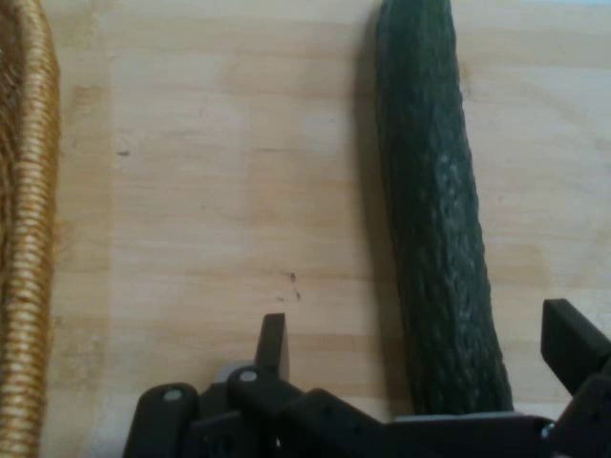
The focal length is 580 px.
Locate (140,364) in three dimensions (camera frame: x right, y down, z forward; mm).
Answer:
(-61, 51, 215)

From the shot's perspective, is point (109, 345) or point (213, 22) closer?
point (109, 345)

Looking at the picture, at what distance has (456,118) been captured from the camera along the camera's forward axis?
221mm

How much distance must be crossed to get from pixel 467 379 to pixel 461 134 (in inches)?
3.59

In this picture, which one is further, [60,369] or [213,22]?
[213,22]

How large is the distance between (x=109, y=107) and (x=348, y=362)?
154 mm

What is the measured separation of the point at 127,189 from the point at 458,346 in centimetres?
14.8

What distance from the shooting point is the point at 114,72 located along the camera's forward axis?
0.269m

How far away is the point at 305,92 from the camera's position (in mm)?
269

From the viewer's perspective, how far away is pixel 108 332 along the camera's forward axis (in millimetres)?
220

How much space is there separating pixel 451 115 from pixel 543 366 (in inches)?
4.05

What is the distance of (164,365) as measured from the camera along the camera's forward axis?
0.216 m

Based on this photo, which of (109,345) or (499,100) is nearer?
(109,345)

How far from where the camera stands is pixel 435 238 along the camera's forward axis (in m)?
0.203

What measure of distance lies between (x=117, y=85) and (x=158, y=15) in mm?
45

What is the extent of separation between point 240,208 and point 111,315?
0.217 ft

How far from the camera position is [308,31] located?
284mm

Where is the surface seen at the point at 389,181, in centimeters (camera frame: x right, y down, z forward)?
(3.2, -1.8, 22.3)

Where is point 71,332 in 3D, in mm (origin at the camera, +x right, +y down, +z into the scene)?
(-88, 39, 219)

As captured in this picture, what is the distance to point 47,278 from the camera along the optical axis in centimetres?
17.3

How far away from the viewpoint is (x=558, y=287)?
0.237 metres
